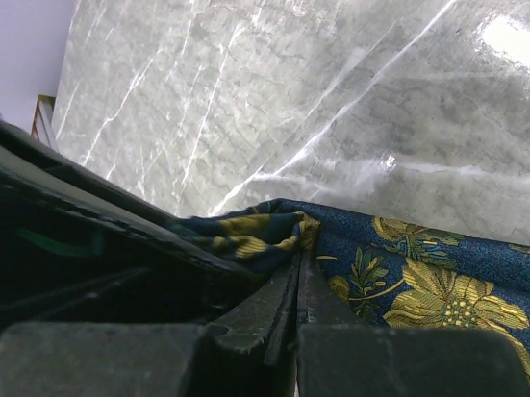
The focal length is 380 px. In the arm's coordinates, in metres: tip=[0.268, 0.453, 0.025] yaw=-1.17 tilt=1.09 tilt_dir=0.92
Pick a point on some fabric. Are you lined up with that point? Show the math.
Fabric: at (402, 274)
Where the gripper would land if it went straight down: (302, 261)
Gap right in the image ≈ 0.044 m
Gap up in the image ≈ 0.000 m
Image right, in the arm's axes = (cos(yaw), sin(yaw)) = (cos(-1.17), sin(-1.17)) = (0.390, -0.921)
Image up, in the arm's axes = (-sin(yaw), cos(yaw)) = (0.921, 0.390)
Move = gap right · image right + gap up · image up = 0.044 · (0.390, -0.921) + 0.000 · (0.921, 0.390) = (0.017, -0.041) m
New position = tip + move = (0.268, 0.453) + (0.017, -0.041) = (0.285, 0.412) m
Length of the move = √(0.017² + (-0.041)²) = 0.044 m
Lined up (within 0.02 m)? 0.044 ≥ 0.02, so no
